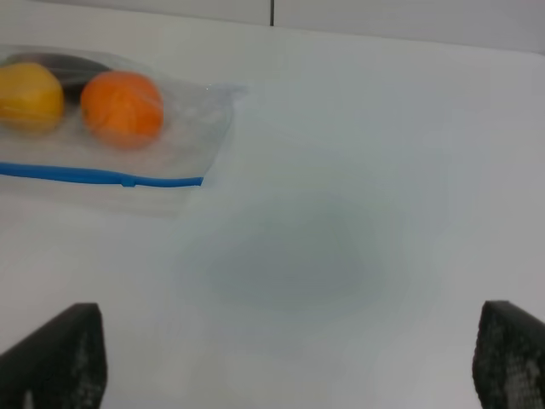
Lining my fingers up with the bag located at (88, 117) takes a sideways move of 177 millimetres to the left.
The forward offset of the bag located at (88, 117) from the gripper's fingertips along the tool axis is 390 millimetres.
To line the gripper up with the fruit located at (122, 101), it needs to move 142 millimetres to the left.
